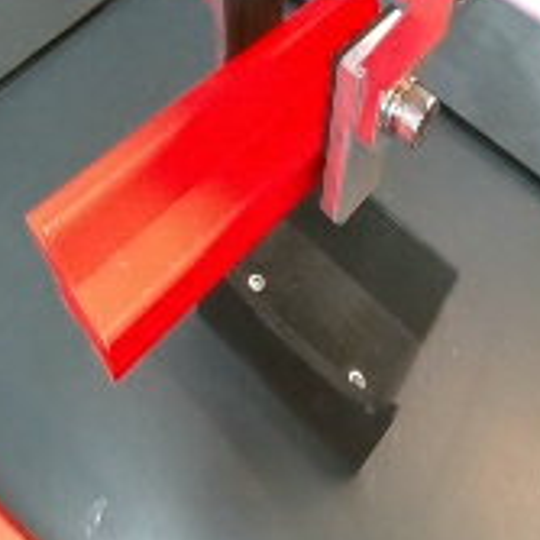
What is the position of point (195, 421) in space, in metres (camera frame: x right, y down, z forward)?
(-0.043, 0.065, 0.293)

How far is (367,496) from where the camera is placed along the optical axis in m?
0.286

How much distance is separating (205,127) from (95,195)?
0.094 feet

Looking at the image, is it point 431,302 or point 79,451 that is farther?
point 431,302

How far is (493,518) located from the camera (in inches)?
11.29

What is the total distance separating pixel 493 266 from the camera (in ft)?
1.157

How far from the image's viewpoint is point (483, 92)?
0.385 meters

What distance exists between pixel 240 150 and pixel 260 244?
205 mm

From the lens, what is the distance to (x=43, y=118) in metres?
0.367

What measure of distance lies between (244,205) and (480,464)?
0.238 m

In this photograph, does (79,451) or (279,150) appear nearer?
(279,150)

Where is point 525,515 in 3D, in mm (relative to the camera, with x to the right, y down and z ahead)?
(143, 103, 289)

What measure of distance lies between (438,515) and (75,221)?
0.249 metres

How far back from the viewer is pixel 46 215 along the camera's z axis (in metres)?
0.104

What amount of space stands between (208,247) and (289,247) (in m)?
0.221

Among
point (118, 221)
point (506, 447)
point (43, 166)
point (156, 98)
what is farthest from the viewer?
point (156, 98)

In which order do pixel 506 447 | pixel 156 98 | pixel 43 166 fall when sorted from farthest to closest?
pixel 156 98 > pixel 43 166 > pixel 506 447

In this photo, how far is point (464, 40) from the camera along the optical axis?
387 mm

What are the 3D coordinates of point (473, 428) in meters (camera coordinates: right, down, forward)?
(0.122, 0.071, 0.306)

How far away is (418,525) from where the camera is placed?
0.926 ft

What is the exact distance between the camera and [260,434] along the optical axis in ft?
0.963

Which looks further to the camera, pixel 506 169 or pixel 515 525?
pixel 506 169

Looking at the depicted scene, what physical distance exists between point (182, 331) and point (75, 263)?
0.684 ft
